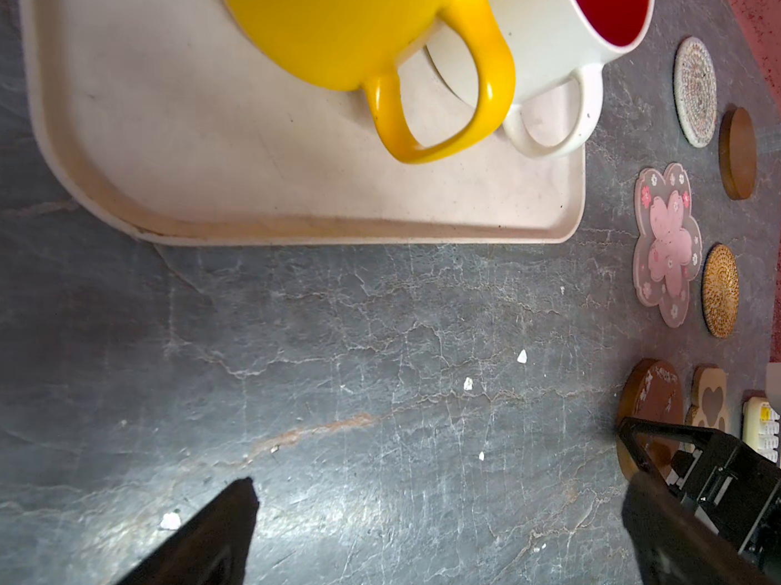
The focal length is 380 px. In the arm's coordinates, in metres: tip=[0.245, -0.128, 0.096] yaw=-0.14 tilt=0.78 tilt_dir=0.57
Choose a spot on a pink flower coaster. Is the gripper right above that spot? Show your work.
Pink flower coaster: pixel (668, 252)
Going straight down, the gripper lands at: (314, 409)
Offset right in the image ≈ 0.351 m
Offset up in the image ≈ 0.082 m
Image right, in the arm's axes = (cos(yaw), sin(yaw)) = (cos(-0.14), sin(-0.14)) = (0.990, -0.140)
Image up, in the arm's axes = (-sin(yaw), cos(yaw)) = (0.140, 0.990)
Move = offset right · image right + offset up · image up = 0.351 · (0.990, -0.140) + 0.082 · (0.140, 0.990) = (0.359, 0.032) m
Target = tip + move = (0.245, -0.128) + (0.359, 0.032) = (0.604, -0.096) m
Distance to move = √(0.359² + 0.032²) = 0.360 m
Lined up (within 0.02 m)? 0.360 ≥ 0.02, so no
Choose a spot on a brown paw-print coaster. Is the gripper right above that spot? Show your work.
Brown paw-print coaster: pixel (650, 400)
Going straight down, the gripper lands at: (314, 409)
Offset right in the image ≈ 0.293 m
Offset up in the image ≈ -0.045 m (measured parallel to the ground, though from here the point appears above the landing spot)
Image right, in the arm's axes = (cos(yaw), sin(yaw)) = (cos(-0.14), sin(-0.14)) = (0.990, -0.140)
Image up, in the arm's axes = (-sin(yaw), cos(yaw)) = (0.140, 0.990)
Move = offset right · image right + offset up · image up = 0.293 · (0.990, -0.140) + (-0.045) · (0.140, 0.990) = (0.284, -0.086) m
Target = tip + move = (0.245, -0.128) + (0.284, -0.086) = (0.529, -0.214) m
Distance to move = √(0.284² + (-0.086)²) = 0.297 m
Lined up (within 0.02 m)? 0.297 ≥ 0.02, so no
